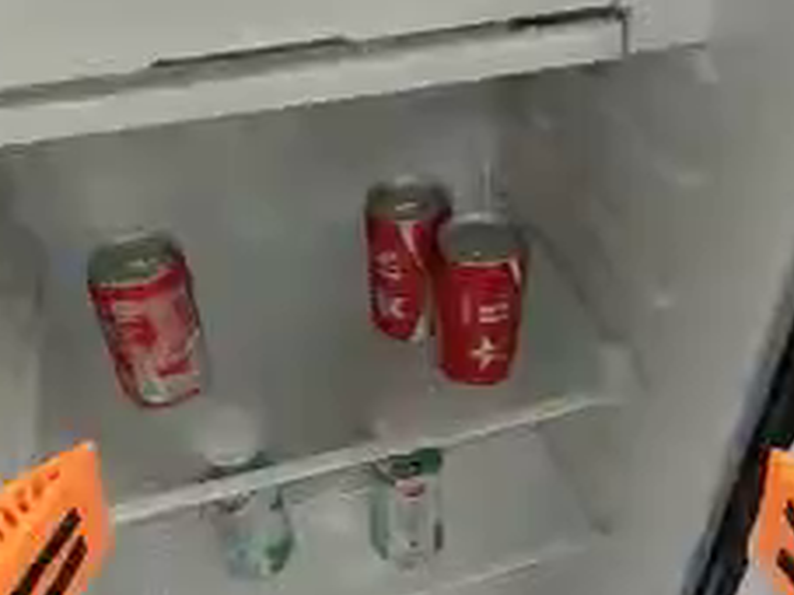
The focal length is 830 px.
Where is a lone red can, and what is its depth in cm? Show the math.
Location: (148, 320)
Edge pixels: (124, 238), (179, 401)
Size in the image = √((179 − 124)² + (401 − 238)²) = 172 px
Physical size ≈ 10.9 cm
Distance from the camera = focal length × physical size ÷ size in the image = 830 × 10.9 ÷ 172 = 52.6 cm
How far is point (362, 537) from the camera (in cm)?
66.1
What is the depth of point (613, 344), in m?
0.569
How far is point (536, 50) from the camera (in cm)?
38.1
